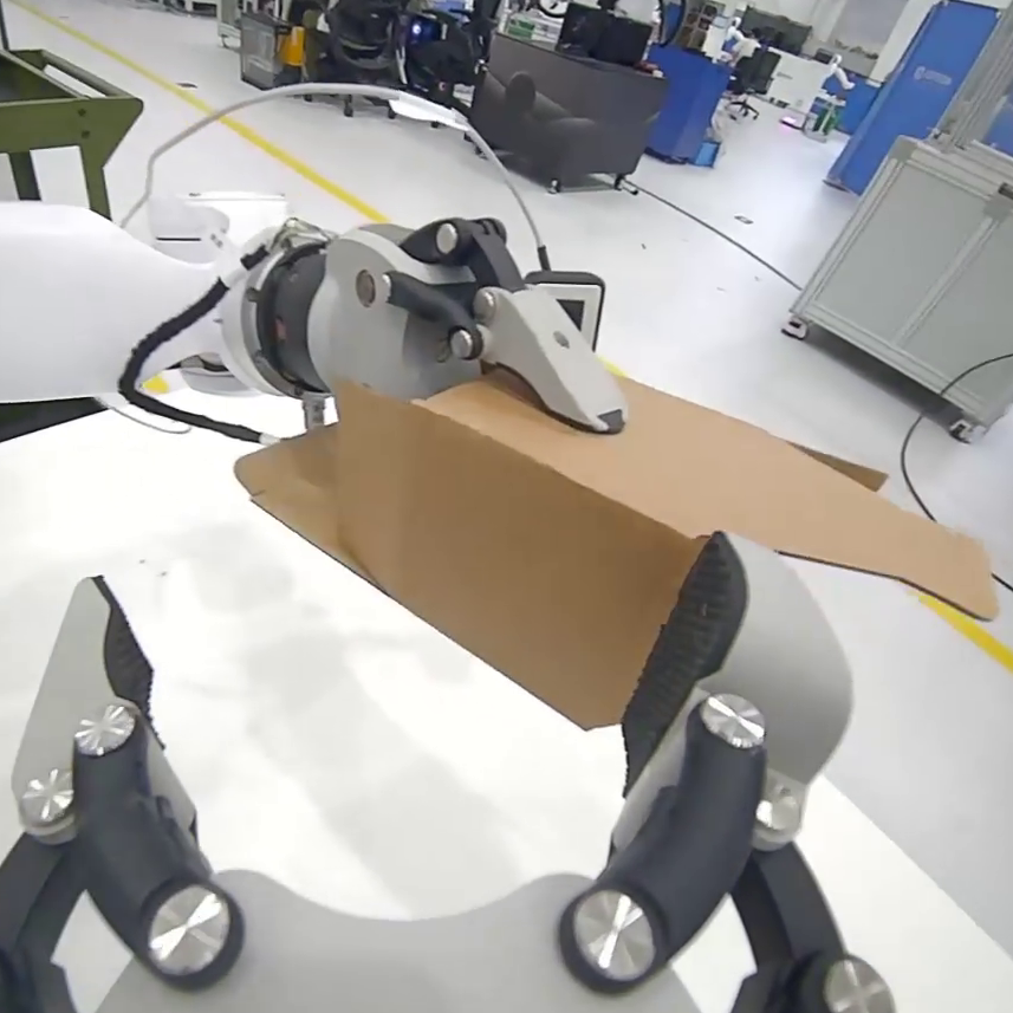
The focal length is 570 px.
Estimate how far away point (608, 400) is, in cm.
15.9
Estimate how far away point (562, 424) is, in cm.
15.9
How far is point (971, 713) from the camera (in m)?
1.31
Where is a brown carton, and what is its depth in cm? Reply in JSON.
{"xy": [543, 543], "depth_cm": 15.2}
